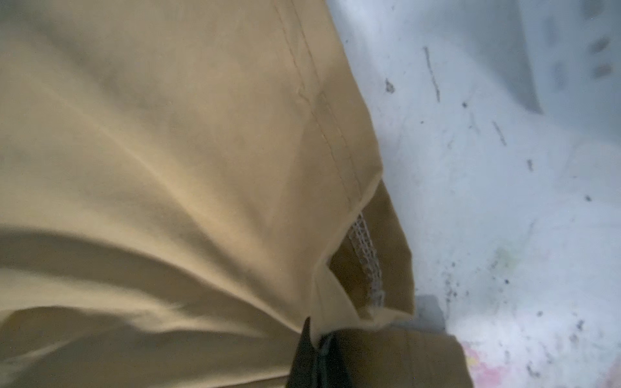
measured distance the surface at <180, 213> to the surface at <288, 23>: 9 cm
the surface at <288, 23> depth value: 8 cm
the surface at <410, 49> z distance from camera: 8 cm
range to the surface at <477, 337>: 9 cm
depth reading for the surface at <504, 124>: 8 cm
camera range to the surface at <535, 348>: 9 cm
